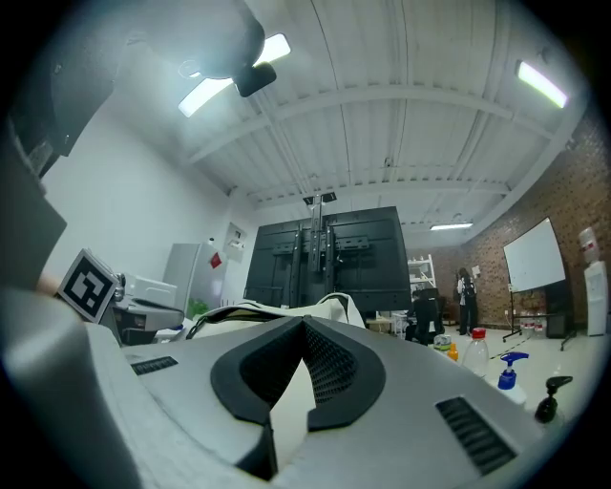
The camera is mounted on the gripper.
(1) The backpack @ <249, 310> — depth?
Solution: Around 0.23 metres.
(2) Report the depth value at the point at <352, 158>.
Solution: Around 1.89 metres.
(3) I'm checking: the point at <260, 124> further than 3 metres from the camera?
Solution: No.
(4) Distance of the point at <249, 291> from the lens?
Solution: Around 1.11 metres.
